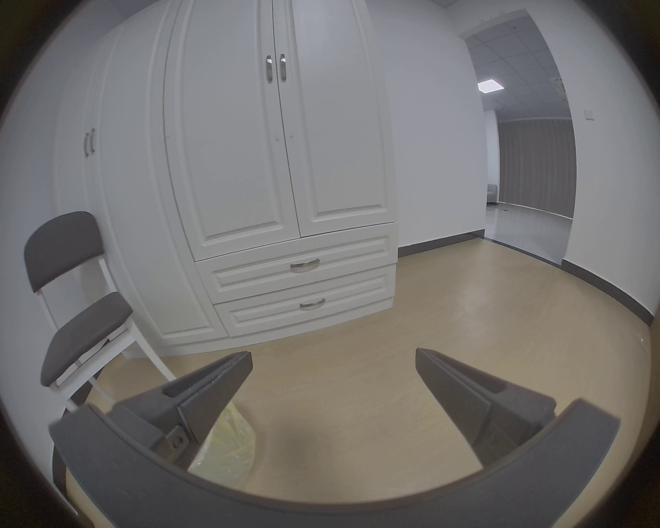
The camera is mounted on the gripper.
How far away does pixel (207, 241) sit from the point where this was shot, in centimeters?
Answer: Approximately 54.0 centimeters
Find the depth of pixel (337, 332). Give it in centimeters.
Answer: Approximately 78.7 centimeters
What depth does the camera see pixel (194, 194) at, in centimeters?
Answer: Approximately 47.1 centimeters
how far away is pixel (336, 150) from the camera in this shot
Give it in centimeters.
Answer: Approximately 54.4 centimeters
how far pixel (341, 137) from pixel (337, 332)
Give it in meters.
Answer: Approximately 0.789 meters
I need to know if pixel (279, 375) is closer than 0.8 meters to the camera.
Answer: Yes
